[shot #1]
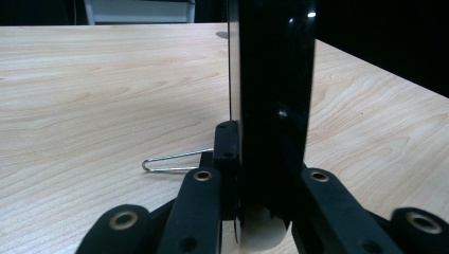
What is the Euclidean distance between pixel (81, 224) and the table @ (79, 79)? 19cm
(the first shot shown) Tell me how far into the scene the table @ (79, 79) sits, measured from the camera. 28cm
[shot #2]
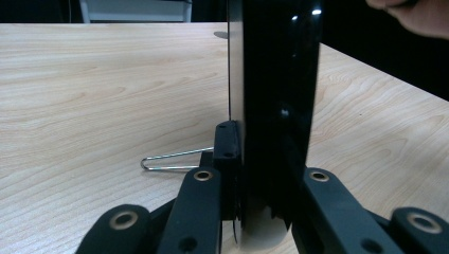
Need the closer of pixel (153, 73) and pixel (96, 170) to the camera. pixel (96, 170)
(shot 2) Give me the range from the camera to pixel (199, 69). 35cm
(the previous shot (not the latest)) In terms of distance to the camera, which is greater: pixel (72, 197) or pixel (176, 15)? pixel (176, 15)
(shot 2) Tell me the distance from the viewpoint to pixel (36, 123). 21cm
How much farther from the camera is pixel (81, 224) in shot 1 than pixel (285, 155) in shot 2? 9cm
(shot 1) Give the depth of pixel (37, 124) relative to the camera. 21cm
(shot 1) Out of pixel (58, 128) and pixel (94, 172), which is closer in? pixel (94, 172)
